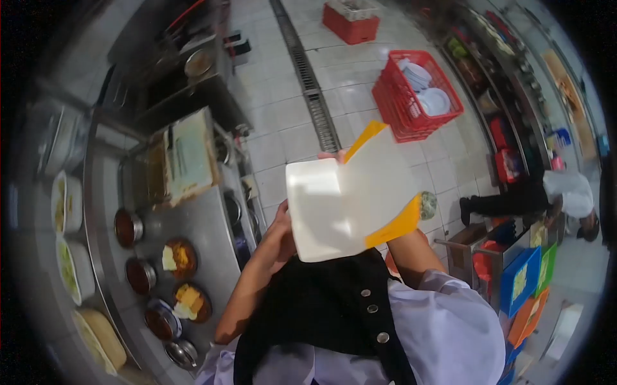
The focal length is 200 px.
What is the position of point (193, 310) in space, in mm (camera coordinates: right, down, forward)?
(-519, 480, 645)

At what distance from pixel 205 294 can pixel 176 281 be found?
0.161 m

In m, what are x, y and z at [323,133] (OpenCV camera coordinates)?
(0.091, -0.612, 1.731)

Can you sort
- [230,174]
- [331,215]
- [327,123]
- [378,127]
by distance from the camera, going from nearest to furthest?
[378,127] < [331,215] < [230,174] < [327,123]

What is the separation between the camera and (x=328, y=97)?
5.324 feet

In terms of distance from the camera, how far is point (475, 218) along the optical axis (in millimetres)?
1482

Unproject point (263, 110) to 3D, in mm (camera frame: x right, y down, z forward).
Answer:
(-439, -791, 1577)

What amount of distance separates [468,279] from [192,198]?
5.616 ft

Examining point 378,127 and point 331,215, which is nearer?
point 378,127

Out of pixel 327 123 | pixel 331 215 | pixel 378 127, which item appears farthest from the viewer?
pixel 327 123

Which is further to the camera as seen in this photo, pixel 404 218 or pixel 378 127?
pixel 378 127

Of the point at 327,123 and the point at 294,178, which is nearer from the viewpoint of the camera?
the point at 294,178

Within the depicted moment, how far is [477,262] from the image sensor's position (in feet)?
3.054

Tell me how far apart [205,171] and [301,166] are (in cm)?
48.3

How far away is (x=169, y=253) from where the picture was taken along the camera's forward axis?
64.6cm

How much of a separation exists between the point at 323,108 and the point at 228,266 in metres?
1.489

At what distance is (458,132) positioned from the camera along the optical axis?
1.552 metres

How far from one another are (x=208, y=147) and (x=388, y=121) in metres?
1.432

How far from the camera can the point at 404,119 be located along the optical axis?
129.6 centimetres

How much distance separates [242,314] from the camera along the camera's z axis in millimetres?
354

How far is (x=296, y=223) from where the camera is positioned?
1.301ft

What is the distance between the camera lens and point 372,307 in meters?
0.225

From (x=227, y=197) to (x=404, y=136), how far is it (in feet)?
4.506
